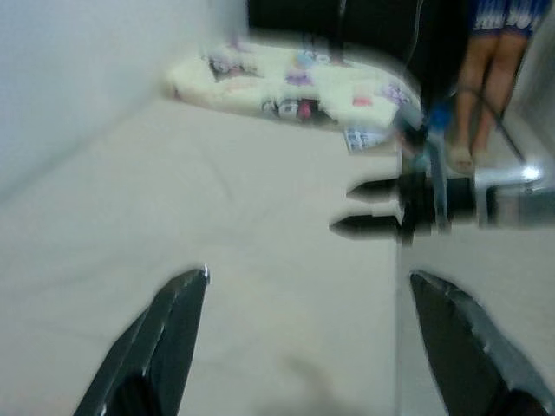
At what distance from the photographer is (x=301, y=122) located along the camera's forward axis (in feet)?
3.389

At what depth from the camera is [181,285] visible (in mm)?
94

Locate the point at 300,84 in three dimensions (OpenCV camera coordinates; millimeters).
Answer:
(68, -402, 1134)

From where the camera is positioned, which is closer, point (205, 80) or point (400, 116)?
point (400, 116)

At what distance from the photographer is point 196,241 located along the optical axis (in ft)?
2.206

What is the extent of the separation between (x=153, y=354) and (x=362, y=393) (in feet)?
1.576

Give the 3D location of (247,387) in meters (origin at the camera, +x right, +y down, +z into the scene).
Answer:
(-0.042, 0.236, 0.473)

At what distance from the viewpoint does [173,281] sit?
98 millimetres

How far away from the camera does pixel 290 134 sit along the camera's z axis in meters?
0.981

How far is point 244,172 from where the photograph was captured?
2.775 ft

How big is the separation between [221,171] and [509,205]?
0.631 meters

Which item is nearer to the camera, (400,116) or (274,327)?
(400,116)

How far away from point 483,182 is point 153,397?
1.157ft

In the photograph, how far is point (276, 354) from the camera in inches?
19.99

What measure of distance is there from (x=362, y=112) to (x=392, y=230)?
0.753 metres

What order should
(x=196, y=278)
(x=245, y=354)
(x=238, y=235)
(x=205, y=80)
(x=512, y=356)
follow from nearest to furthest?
(x=512, y=356) → (x=196, y=278) → (x=245, y=354) → (x=238, y=235) → (x=205, y=80)

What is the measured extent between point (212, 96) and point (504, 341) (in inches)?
46.78

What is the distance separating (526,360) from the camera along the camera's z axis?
0.233 ft

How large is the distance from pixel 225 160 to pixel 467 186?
628 mm

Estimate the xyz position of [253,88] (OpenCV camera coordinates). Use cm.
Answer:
(-8.1, -38.7, 113.0)

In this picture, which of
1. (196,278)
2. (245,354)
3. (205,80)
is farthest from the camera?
(205,80)

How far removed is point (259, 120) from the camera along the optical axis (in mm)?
1041

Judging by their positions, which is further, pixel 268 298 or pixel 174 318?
pixel 268 298
